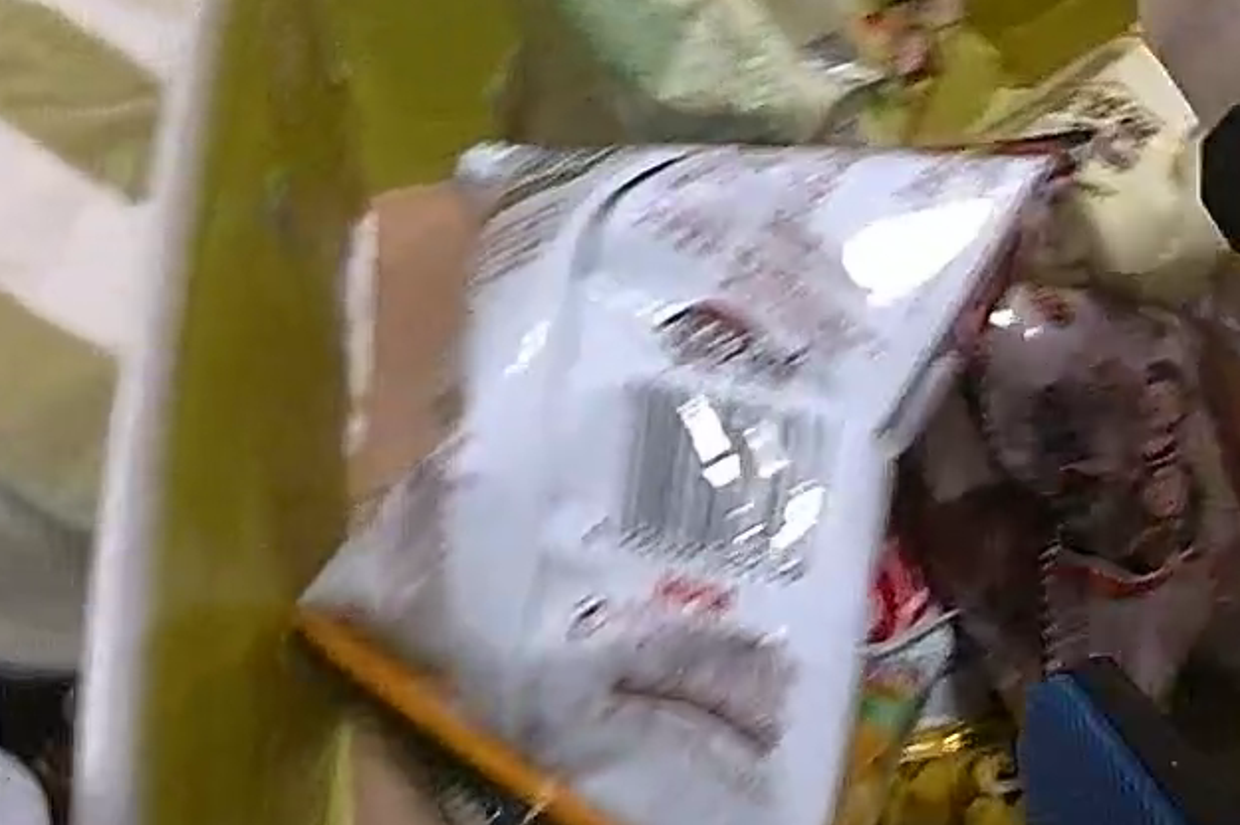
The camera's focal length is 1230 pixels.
A grasp on the barcode requires a jaw opening of about 27mm.
The yellow-green box lies at roughly 197mm from the camera.
Measured point to point, the barcode at (679, 486) and the yellow-green box at (203, 328) are 84mm apart.
